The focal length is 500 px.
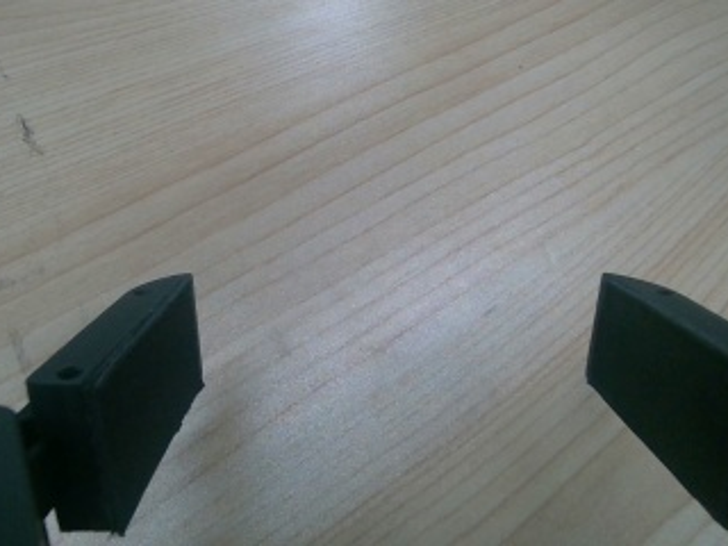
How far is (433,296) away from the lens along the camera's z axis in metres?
0.138

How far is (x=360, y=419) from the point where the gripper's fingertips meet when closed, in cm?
3.0

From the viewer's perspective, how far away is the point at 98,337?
0.070 meters

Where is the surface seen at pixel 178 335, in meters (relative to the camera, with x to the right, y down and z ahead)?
(-0.033, 0.011, 0.086)

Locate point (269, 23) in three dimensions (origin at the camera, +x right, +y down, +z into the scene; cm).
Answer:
(-3.5, -9.2, 18.0)

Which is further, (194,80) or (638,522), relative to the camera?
(194,80)

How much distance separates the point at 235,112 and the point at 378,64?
2.13 inches

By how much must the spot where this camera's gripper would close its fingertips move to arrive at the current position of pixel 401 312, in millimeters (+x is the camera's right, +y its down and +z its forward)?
(5, 3, 21)

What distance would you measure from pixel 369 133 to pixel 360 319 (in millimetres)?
65

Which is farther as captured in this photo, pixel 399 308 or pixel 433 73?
pixel 433 73

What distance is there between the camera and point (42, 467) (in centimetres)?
6.1

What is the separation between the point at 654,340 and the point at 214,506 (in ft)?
0.314

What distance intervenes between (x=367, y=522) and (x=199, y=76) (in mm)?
147

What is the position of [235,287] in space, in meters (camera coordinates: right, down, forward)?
(-0.035, 0.004, 0.134)

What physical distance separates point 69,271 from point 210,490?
7.0 cm

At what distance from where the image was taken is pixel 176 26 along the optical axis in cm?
17.5

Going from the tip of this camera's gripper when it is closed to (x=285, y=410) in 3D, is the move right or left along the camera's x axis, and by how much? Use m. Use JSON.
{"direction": "left", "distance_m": 0.024}

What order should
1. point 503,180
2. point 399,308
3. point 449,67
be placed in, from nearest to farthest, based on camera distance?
point 399,308
point 503,180
point 449,67

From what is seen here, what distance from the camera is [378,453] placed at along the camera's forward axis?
118 millimetres

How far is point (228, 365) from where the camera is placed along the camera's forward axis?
0.408 feet

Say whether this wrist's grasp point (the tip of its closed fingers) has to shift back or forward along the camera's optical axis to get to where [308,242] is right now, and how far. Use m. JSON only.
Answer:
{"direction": "forward", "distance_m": 0.028}

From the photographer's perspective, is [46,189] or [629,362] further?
[46,189]

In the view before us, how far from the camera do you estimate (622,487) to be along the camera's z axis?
120 millimetres

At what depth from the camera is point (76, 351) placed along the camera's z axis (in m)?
0.067

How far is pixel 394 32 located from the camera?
0.602 feet

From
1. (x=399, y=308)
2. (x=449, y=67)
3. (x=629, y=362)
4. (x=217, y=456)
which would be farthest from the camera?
(x=449, y=67)
